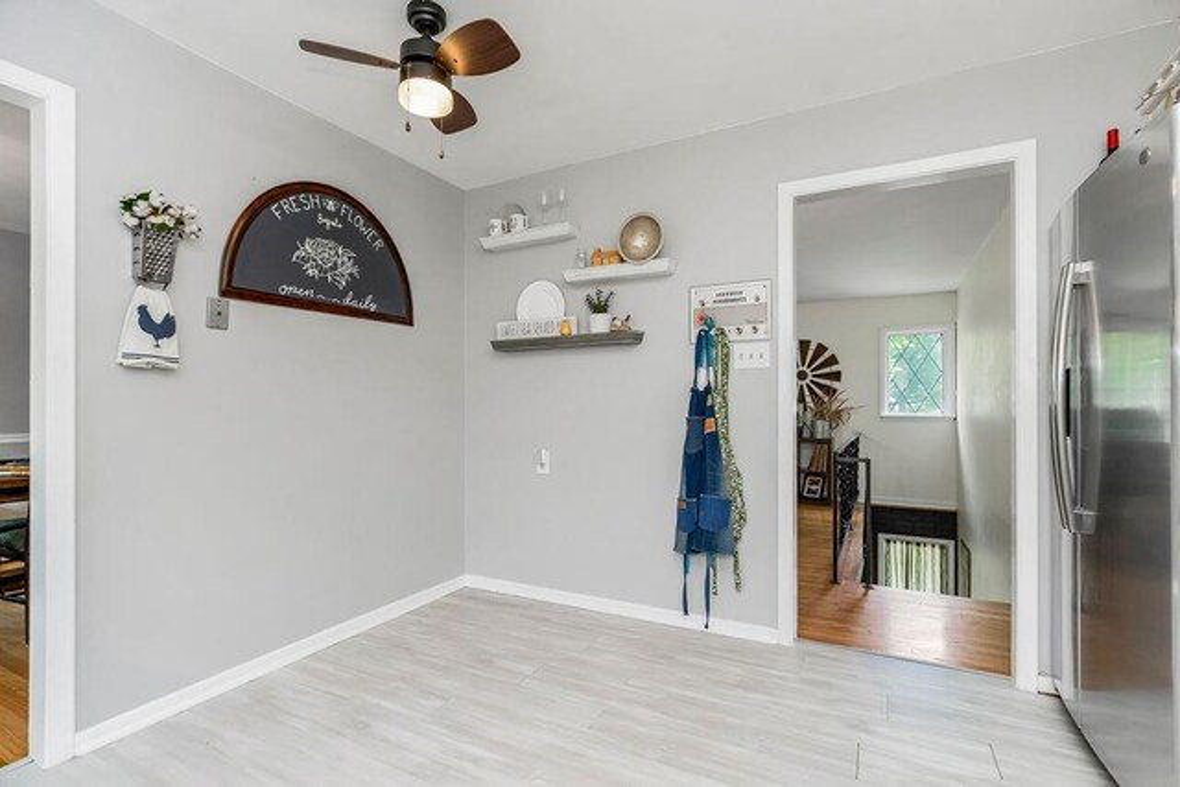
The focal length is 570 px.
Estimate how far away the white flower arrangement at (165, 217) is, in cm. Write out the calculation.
Edge pixels: (118, 206), (199, 220)
Real size ≈ 29.7 cm
Apparent size = √((199 − 118)² + (220 − 206)²) = 82 px
Distance from the camera = focal length × real size / apparent size = 570 × 29.7 / 82 = 206.5 cm
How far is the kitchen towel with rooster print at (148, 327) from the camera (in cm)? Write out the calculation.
Edge pixels: (146, 286), (146, 368)
Real size ≈ 30.0 cm
Apparent size = 368 − 286 = 82 px
Distance from the camera = focal length × real size / apparent size = 570 × 30.0 / 82 = 208.5 cm
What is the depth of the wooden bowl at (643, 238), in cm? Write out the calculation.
Edge pixels: (639, 213), (639, 263)
Real size ≈ 27.1 cm
Apparent size = 263 − 213 = 50 px
Distance from the camera = focal length × real size / apparent size = 570 × 27.1 / 50 = 308.9 cm
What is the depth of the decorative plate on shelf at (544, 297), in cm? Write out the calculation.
Edge pixels: (516, 303), (566, 303)
Real size ≈ 29.8 cm
Apparent size = 566 − 516 = 50 px
Distance from the camera = focal length × real size / apparent size = 570 × 29.8 / 50 = 339.7 cm
